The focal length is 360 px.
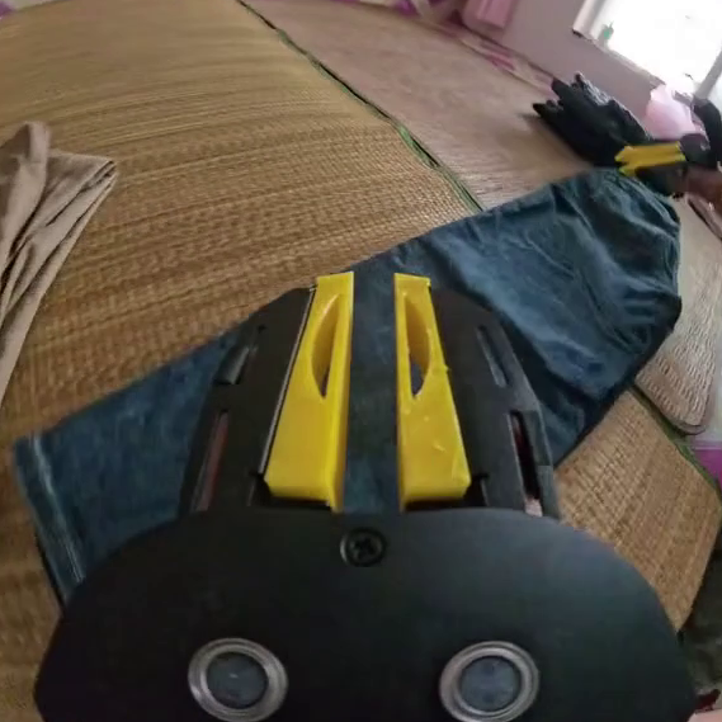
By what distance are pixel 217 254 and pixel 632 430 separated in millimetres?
588

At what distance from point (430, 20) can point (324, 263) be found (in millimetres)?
2682

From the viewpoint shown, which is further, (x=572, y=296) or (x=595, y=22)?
(x=595, y=22)

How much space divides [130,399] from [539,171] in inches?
36.34

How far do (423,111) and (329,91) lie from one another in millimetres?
244

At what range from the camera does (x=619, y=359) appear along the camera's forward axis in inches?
17.09

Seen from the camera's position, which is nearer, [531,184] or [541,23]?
[531,184]

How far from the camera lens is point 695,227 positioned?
3.120ft

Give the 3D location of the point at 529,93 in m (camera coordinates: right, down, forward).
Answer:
(0.773, -1.163, 1.189)

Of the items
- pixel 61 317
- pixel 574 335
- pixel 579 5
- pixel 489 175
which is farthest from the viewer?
pixel 579 5

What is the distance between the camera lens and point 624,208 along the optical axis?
0.69 meters

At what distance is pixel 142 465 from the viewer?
0.27m

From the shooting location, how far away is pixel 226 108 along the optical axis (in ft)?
1.74

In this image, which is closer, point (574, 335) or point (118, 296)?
point (118, 296)

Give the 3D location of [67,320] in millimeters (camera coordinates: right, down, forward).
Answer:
(-302, -23, 298)

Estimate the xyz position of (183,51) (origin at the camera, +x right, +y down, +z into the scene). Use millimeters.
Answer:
(-493, -774, 633)

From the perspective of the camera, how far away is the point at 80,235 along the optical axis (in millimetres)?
341

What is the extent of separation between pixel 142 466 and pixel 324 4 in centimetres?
224.6

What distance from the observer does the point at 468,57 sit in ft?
4.16

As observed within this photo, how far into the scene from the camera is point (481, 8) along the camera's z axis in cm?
165.1

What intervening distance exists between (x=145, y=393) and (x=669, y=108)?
7.258 ft

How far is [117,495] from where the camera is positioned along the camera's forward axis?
0.25m

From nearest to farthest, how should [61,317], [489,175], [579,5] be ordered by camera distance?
[61,317] → [489,175] → [579,5]
